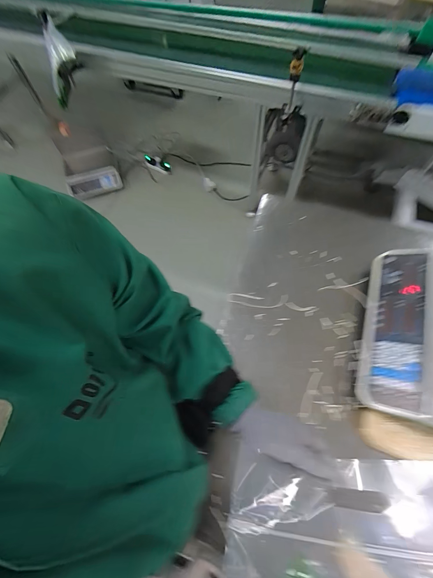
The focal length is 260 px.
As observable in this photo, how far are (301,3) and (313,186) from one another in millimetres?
877

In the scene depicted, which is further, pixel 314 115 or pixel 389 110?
pixel 314 115

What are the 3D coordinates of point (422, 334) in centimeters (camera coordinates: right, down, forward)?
(37.9, 8.4, 48.6)

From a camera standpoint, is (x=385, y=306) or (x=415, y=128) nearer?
(x=385, y=306)

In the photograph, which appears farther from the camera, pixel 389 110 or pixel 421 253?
pixel 389 110

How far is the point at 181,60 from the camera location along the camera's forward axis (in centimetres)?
105.8

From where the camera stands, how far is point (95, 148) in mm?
1699

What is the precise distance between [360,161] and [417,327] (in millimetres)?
1480

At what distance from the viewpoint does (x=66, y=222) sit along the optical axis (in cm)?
20.7

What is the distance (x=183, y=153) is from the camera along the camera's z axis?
177.2 cm

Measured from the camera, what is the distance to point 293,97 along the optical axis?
99.0 cm

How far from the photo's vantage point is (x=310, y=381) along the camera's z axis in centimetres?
54.7

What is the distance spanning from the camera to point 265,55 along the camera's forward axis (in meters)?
1.003

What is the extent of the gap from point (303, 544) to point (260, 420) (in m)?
0.126

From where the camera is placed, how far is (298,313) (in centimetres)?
60.4

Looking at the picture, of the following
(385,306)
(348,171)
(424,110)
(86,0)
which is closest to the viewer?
(385,306)

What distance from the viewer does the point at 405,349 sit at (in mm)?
492

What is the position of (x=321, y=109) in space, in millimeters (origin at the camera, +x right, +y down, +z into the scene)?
(397, -678, 1004)

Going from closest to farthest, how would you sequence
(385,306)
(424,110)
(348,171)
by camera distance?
1. (385,306)
2. (424,110)
3. (348,171)

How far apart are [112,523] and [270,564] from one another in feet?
0.581

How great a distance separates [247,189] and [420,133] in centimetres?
87.9

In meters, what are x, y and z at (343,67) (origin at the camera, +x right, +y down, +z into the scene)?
(0.468, -0.817, 0.982)

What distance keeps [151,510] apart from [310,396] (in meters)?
0.385
